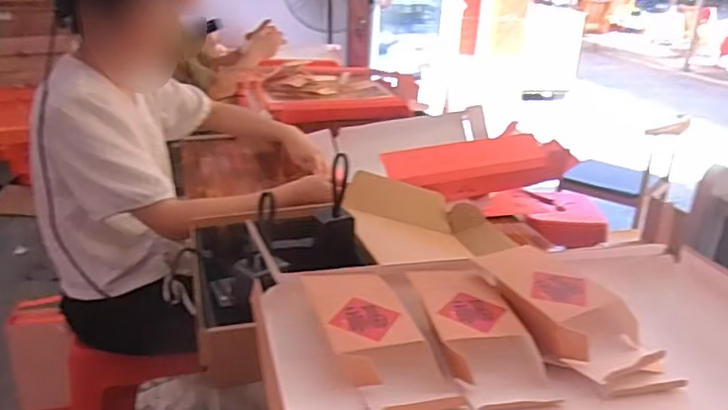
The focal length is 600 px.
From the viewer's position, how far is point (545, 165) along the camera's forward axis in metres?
1.31

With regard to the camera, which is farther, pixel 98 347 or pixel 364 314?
pixel 98 347

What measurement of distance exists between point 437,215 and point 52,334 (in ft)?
3.73

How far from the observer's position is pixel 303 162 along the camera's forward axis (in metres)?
1.40

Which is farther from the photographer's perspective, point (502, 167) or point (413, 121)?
point (413, 121)

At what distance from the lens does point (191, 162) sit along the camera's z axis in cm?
171.1

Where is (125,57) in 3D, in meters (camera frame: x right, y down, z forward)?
(-0.473, -0.292, 1.199)

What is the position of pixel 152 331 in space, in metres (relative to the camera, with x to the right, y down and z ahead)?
(-0.501, 0.299, 1.432)

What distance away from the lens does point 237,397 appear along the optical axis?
0.74m

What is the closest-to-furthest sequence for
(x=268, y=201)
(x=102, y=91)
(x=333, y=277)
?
(x=333, y=277)
(x=268, y=201)
(x=102, y=91)

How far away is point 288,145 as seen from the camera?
4.652ft

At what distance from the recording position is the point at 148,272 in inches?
50.88

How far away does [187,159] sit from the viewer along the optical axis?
1.72 meters

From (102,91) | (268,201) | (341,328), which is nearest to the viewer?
(341,328)

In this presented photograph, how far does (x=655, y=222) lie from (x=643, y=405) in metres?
1.71

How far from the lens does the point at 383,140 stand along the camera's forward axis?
5.313 feet

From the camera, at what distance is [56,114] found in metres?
1.09

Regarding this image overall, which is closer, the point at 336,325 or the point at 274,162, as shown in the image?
the point at 336,325

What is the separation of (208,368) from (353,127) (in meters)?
0.93

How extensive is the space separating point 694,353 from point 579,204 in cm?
157.5

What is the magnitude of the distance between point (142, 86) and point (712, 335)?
109.4 centimetres

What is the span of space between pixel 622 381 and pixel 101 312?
3.799 ft

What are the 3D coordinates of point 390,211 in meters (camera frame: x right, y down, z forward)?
(0.054, 0.013, 1.203)
